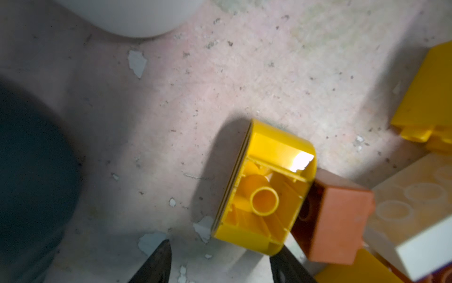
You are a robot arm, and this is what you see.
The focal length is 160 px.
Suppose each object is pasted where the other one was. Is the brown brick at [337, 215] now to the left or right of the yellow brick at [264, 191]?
left

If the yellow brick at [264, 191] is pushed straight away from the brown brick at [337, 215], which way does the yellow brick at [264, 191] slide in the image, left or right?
left

